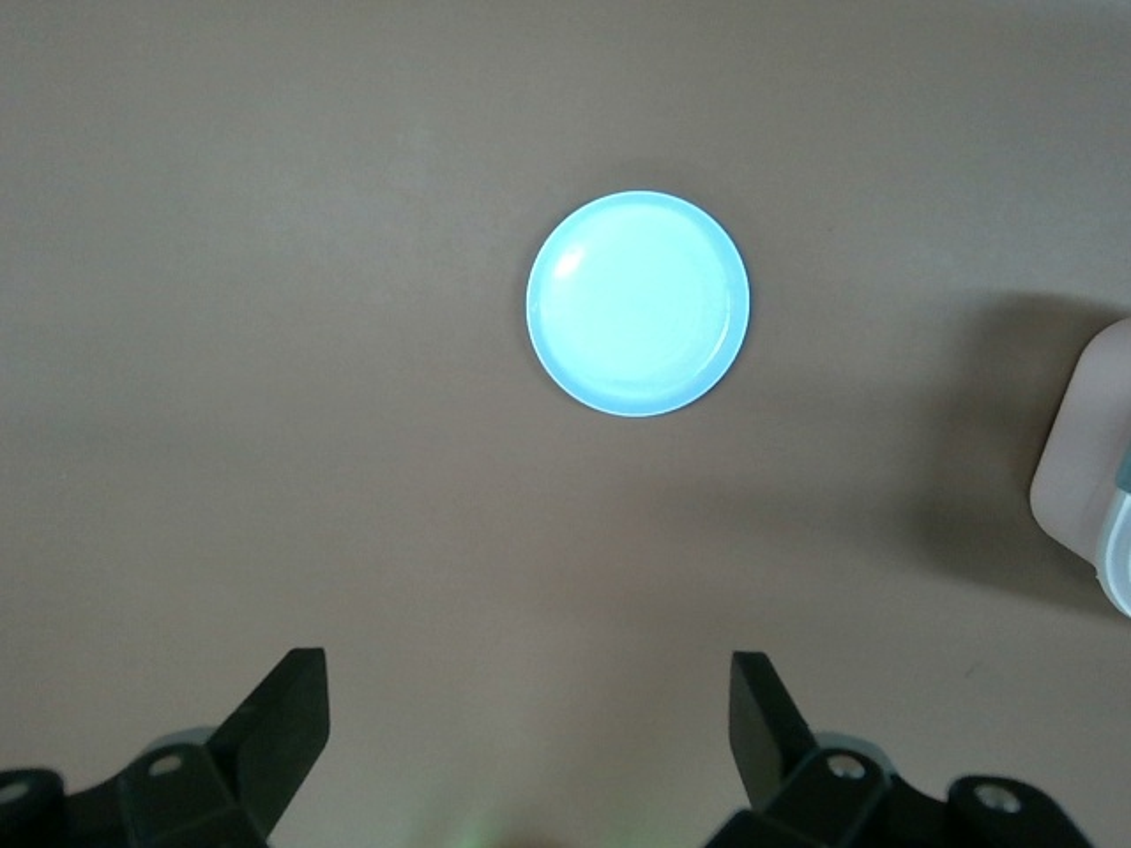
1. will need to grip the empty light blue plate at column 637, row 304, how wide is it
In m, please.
roughly 0.187 meters
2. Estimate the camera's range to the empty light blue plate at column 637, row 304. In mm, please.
roughly 583 millimeters
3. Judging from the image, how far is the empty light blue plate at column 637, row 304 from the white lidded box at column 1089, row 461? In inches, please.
roughly 14.2 inches
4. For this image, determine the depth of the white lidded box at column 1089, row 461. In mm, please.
roughly 502 millimeters
